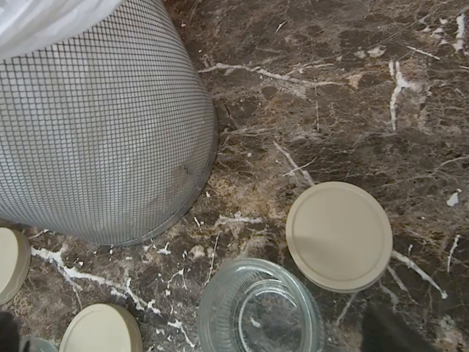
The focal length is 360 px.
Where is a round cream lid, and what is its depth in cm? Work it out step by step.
Position in the image: (337, 224)
Edge pixels: (293, 259), (384, 213)
Apparent span = √((384 − 293)² + (259 − 213)²) = 102 px
Actual span ≈ 7.7 cm
Depth = focal length × actual span / apparent span = 360 × 7.7 / 102 = 27.2 cm
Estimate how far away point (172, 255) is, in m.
0.354
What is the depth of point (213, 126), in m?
0.377
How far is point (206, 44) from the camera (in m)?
0.461
